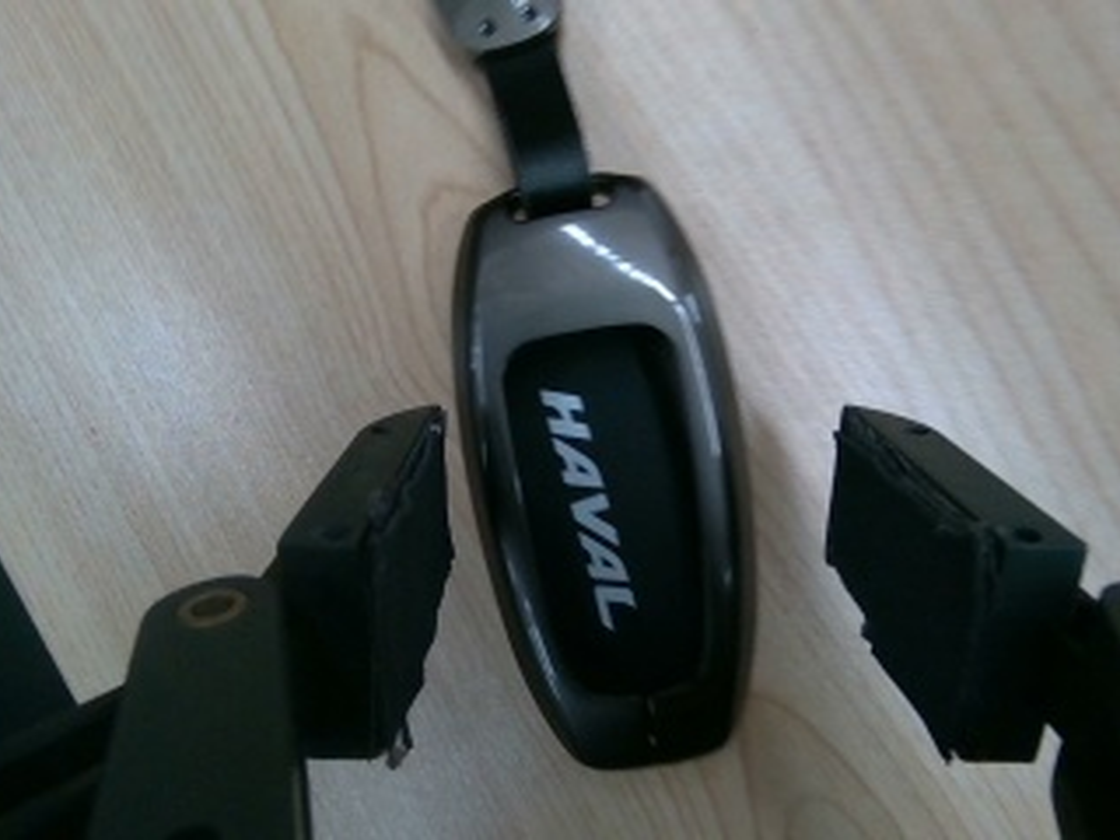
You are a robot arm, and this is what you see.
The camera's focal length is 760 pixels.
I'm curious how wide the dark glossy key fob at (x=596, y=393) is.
around 3.9 cm
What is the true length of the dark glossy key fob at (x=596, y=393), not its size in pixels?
around 8.5 cm
